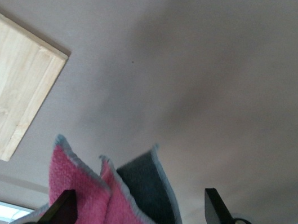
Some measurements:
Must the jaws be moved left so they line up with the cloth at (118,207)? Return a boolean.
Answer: true
